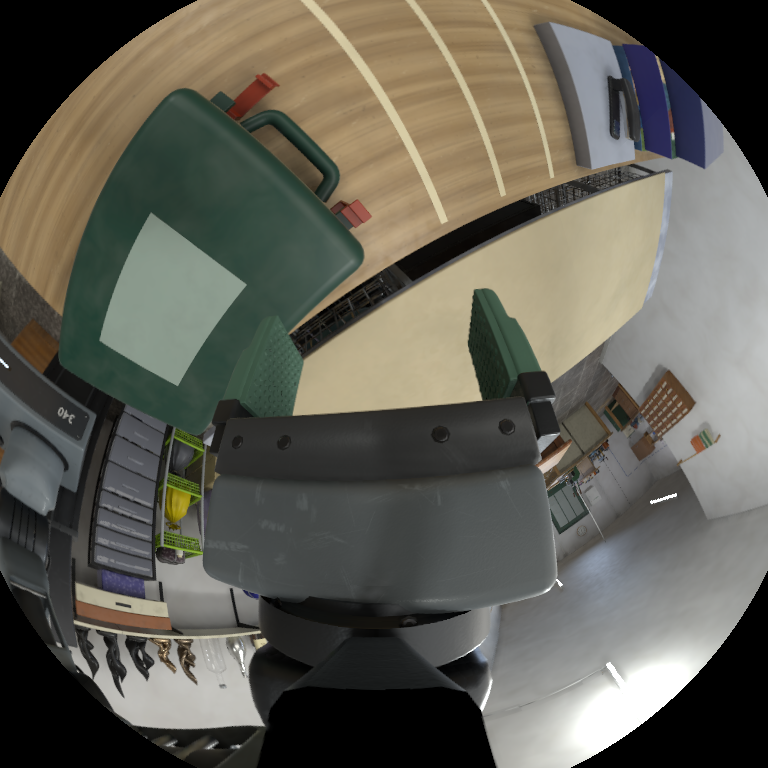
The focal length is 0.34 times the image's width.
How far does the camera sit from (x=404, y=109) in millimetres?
185

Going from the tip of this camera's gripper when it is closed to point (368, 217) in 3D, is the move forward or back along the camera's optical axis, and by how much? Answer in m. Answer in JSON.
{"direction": "forward", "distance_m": 0.082}

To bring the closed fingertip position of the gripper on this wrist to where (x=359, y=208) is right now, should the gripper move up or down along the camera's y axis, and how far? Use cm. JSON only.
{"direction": "up", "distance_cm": 13.5}

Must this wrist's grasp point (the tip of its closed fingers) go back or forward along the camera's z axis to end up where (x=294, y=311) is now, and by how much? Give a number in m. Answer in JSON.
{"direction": "forward", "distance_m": 0.110}

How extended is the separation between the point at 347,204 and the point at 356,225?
24mm

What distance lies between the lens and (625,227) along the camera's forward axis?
1.191 ft

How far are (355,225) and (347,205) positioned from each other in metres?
0.022

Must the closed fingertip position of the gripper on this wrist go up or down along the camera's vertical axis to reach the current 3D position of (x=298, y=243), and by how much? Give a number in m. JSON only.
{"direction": "up", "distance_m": 0.093}

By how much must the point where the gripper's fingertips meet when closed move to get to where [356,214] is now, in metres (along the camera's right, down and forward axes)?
(-0.022, -0.131, 0.077)

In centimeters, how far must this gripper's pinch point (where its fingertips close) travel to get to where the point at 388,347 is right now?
31.1

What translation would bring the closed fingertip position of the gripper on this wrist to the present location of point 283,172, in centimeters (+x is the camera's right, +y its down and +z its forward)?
(-7.7, -14.1, 1.8)

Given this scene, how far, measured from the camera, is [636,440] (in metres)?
4.766

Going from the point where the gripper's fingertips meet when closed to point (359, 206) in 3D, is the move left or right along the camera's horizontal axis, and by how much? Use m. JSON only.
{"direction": "left", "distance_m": 0.019}

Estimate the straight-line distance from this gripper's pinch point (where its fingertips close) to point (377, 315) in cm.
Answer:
26.7

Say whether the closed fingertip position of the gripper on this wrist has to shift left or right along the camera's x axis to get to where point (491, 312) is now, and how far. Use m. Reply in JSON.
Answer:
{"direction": "right", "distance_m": 0.047}

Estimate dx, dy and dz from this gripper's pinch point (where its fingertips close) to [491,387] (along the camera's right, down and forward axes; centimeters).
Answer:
(4.7, 3.0, -2.9)

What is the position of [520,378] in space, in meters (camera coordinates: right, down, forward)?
(0.044, -0.002, 0.075)

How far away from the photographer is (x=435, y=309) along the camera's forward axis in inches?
16.09

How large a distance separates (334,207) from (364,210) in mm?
54

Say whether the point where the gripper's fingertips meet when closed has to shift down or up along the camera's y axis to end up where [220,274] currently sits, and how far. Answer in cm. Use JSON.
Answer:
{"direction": "up", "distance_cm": 6.9}
